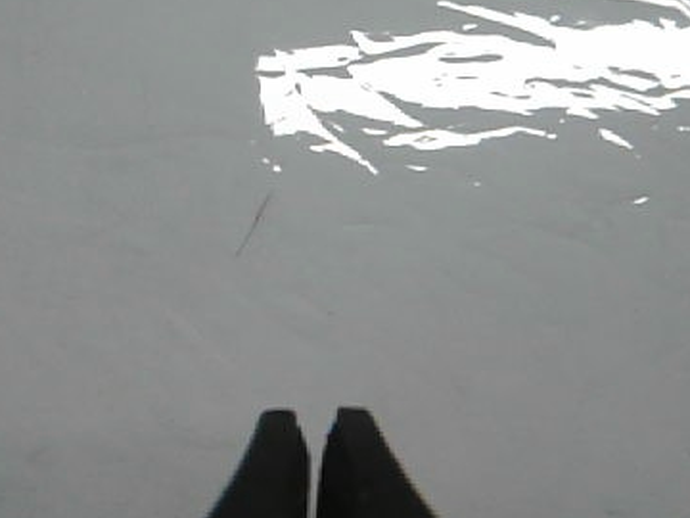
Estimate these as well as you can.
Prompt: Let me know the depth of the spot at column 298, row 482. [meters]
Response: 0.095 meters

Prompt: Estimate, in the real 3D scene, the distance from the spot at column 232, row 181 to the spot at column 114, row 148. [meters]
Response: 0.029 meters

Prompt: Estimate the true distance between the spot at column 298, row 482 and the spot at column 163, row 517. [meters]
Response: 0.108 meters

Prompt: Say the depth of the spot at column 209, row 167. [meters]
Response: 0.219 meters

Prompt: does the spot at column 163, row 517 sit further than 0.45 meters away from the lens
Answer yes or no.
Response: No

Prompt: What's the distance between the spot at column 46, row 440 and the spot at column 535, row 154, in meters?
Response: 0.127 meters

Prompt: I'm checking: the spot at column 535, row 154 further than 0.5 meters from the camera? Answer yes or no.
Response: No

